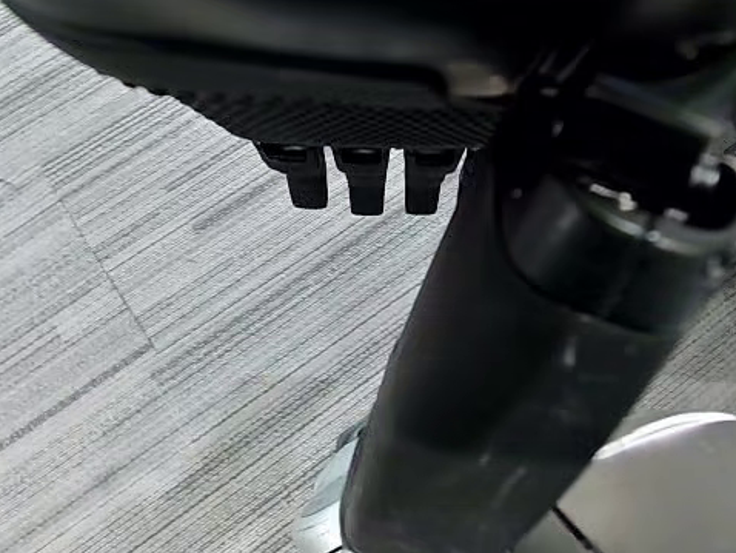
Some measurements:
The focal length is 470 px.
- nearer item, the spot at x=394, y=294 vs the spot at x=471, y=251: The spot at x=471, y=251.
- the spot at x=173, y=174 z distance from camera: 66 cm.
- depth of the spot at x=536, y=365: 6 cm.
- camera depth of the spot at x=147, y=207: 65 cm.
